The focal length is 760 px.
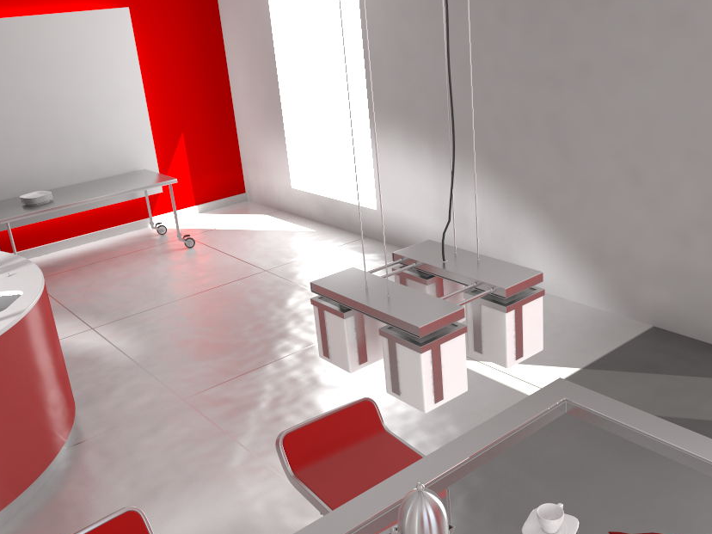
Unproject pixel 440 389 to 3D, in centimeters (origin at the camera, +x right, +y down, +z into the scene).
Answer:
(14, 20, 125)

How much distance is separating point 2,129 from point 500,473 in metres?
6.20

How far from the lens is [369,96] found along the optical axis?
21.5 feet

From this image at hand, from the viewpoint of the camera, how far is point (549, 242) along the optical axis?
5.40 meters

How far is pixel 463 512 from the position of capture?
1.87 meters

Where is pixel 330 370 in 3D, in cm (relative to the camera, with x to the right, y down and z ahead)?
(-16, 64, 476)

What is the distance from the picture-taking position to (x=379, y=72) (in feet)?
20.8

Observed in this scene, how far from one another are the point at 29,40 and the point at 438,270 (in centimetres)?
647

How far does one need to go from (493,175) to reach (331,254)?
1.78 meters

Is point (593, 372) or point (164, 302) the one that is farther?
point (164, 302)

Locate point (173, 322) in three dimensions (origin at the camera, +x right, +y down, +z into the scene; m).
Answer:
(-1.35, 0.41, 5.71)

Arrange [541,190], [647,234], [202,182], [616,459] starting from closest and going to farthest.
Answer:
[616,459]
[647,234]
[541,190]
[202,182]

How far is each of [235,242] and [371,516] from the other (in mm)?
5693

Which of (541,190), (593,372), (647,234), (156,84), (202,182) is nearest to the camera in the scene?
(593,372)

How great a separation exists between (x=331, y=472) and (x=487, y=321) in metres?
1.34

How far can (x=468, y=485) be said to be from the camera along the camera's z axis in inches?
77.5

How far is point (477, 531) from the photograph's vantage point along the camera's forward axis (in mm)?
1802

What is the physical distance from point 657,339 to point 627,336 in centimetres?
18

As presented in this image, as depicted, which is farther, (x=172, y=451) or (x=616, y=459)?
(x=172, y=451)

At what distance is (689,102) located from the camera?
427 cm

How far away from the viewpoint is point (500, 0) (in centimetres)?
512

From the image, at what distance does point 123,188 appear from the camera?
22.7 feet

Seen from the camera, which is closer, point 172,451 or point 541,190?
point 172,451
